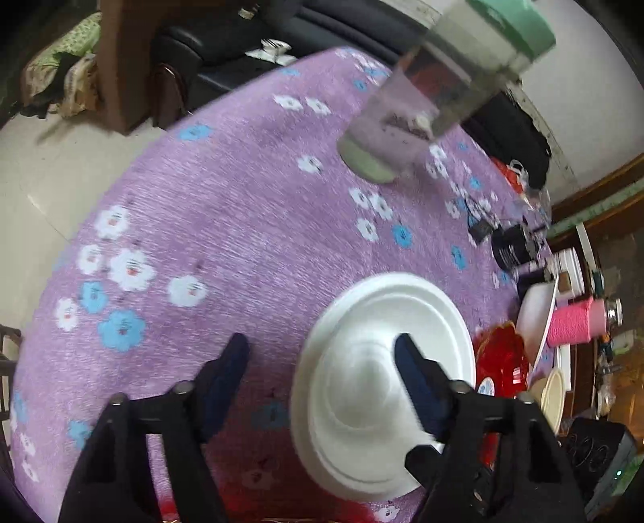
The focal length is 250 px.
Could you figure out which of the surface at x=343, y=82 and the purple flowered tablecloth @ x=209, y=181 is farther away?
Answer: surface at x=343, y=82
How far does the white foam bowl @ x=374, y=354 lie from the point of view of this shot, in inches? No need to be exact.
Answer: 6
